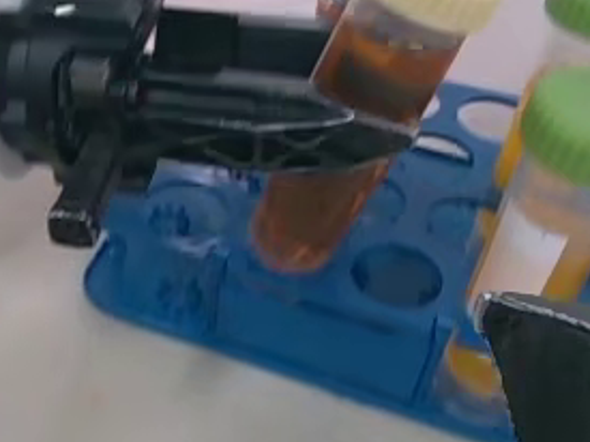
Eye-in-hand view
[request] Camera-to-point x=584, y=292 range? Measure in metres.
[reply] 0.271
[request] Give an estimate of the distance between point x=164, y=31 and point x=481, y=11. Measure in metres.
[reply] 0.095
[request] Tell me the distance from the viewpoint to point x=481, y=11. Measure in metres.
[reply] 0.205
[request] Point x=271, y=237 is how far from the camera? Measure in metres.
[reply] 0.263
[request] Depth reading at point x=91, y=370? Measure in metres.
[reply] 0.278
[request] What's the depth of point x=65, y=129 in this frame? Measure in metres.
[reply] 0.224
